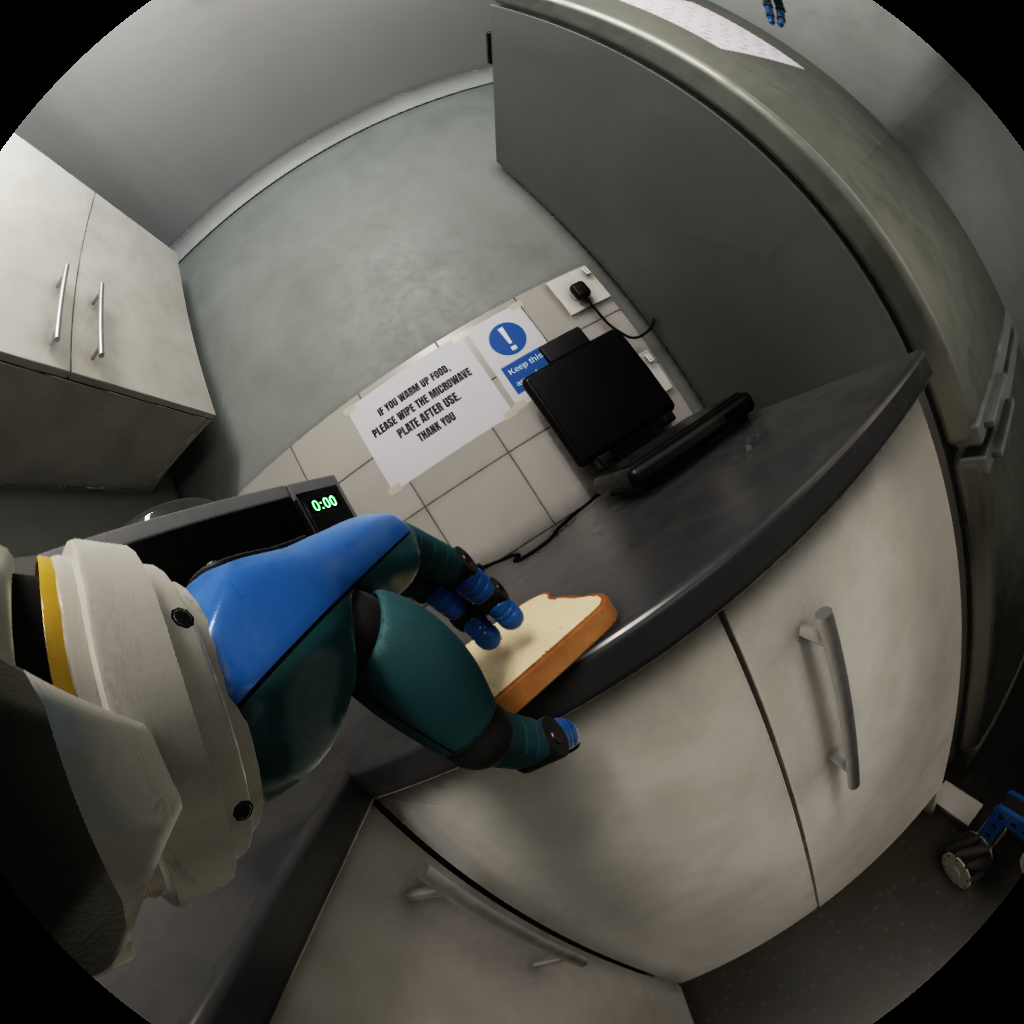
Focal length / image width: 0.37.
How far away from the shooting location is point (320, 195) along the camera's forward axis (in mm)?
757

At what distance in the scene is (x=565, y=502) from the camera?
0.767m

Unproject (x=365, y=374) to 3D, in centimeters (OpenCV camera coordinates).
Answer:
(-32.9, -30.9, 76.8)

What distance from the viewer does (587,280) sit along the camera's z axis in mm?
750

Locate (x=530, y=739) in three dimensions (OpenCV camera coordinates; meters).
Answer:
(0.006, 0.070, 0.101)

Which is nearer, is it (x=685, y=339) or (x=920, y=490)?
(x=920, y=490)

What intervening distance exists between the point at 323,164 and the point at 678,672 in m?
1.540

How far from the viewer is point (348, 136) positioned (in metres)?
0.744

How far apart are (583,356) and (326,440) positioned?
57.7 cm

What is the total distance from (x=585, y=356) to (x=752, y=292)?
0.341 meters

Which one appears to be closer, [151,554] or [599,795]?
[599,795]

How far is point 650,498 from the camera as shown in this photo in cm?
42.3

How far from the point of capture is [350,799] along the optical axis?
16.2 centimetres

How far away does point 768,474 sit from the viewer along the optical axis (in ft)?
0.750

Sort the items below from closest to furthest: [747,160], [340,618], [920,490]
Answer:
1. [340,618]
2. [920,490]
3. [747,160]

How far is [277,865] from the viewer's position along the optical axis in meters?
0.095

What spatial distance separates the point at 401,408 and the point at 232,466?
0.484 meters

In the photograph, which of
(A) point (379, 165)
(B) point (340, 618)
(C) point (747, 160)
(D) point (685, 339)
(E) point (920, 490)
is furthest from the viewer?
(A) point (379, 165)

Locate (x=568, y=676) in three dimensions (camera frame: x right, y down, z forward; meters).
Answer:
(0.028, 0.083, 0.177)

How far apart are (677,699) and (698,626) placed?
5.8 cm

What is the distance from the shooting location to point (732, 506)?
0.740 ft

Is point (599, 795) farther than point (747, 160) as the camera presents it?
No

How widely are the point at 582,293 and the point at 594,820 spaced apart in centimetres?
87.7
